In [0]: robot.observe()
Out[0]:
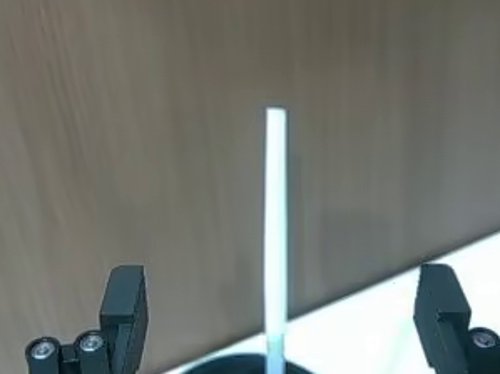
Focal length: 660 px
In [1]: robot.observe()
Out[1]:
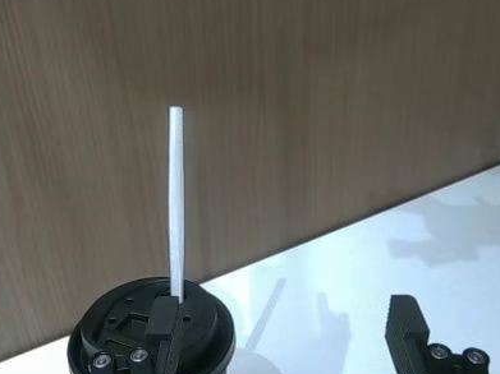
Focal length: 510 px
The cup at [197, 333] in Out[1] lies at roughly 25.7 cm from the camera.
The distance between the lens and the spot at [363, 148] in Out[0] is 41.2 cm.
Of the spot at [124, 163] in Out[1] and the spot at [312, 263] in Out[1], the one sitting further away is the spot at [312, 263] in Out[1].
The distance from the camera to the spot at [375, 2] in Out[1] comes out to 46.4 cm.
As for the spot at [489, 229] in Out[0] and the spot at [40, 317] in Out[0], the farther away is the spot at [489, 229] in Out[0].
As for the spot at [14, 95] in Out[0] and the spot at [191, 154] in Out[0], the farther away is the spot at [191, 154] in Out[0].
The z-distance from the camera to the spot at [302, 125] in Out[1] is 47.1 cm.
